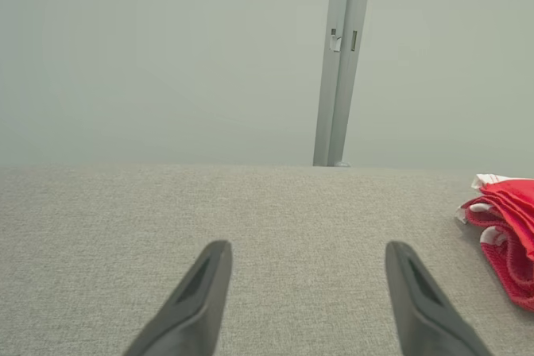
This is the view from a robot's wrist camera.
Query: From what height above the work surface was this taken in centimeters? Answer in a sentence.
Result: It's 20 centimetres up.
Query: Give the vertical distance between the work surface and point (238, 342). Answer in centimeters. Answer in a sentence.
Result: Its height is 0 centimetres.
